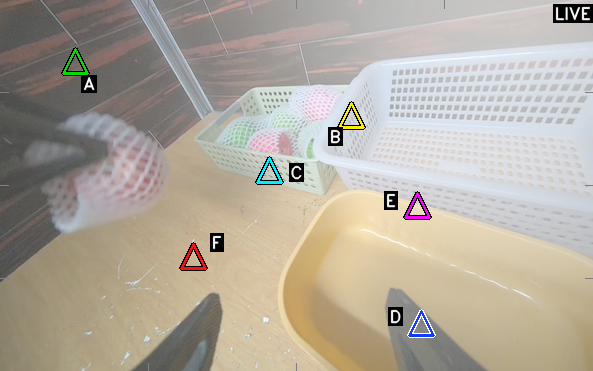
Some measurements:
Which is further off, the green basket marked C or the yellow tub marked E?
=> green basket
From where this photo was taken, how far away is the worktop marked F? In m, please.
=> 0.34
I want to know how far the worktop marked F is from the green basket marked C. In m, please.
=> 0.18
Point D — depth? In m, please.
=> 0.07
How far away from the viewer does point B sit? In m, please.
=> 0.33
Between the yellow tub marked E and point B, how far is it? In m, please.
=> 0.17
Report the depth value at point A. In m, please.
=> 0.50
